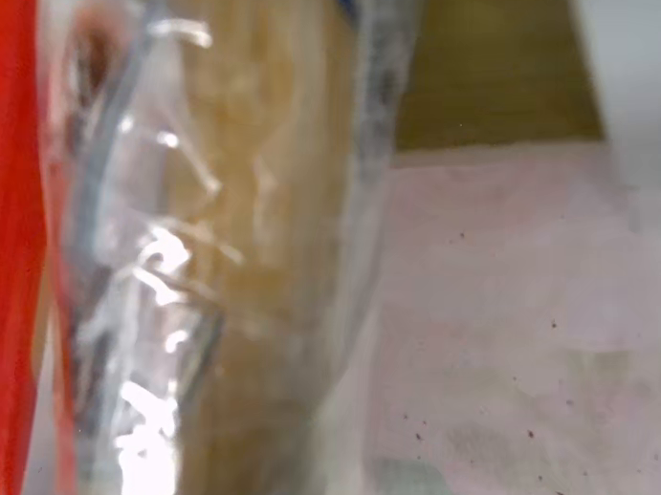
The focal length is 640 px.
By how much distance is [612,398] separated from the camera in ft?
0.79

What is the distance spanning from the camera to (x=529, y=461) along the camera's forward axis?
0.25m

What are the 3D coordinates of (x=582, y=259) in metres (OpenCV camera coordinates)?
(0.080, 0.003, 0.246)

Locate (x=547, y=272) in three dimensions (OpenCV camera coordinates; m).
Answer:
(0.071, 0.008, 0.250)

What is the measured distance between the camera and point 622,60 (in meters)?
0.25

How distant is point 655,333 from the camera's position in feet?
0.78

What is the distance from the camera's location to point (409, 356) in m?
0.26

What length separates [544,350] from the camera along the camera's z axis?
0.815 ft

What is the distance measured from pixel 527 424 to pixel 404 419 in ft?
0.14

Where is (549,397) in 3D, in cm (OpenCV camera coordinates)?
(7.0, 4.7, 24.7)

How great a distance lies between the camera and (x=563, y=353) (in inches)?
9.70

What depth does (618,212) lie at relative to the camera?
0.798 ft

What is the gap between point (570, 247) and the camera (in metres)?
0.25
